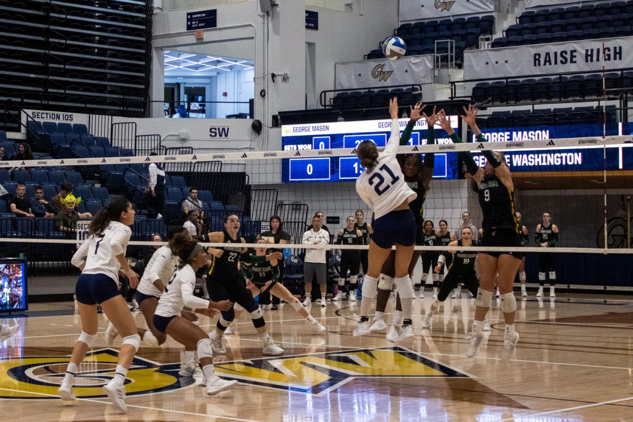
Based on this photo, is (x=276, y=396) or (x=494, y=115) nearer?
(x=276, y=396)

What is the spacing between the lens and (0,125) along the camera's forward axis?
21891 mm

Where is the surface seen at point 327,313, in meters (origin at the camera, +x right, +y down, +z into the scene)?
(0.19, 1.80, 14.82)

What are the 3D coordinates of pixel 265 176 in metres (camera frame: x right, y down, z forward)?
(-1.33, -0.89, 22.12)

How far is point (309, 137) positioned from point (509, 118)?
502cm

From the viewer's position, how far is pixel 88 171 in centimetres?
2080

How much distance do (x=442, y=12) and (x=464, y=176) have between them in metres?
11.1

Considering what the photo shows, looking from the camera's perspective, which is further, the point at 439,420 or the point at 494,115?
the point at 494,115

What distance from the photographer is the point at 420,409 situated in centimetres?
641

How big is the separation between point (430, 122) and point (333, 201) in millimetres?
12960

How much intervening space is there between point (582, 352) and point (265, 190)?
1327cm

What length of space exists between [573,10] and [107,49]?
1391 centimetres

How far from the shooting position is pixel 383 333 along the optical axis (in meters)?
11.5

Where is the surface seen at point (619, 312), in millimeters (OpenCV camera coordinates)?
(5490, 1833, 15344)

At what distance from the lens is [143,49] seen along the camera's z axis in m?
25.6

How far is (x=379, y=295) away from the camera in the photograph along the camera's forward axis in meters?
9.27

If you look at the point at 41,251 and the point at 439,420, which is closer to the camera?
the point at 439,420

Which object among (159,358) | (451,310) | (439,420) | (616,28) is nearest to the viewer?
(439,420)

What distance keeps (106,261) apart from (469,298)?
42.3ft

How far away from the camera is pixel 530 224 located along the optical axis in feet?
73.2

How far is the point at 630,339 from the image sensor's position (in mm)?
10992

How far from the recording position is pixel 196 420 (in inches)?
238

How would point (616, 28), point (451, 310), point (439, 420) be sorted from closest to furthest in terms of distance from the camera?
1. point (439, 420)
2. point (451, 310)
3. point (616, 28)
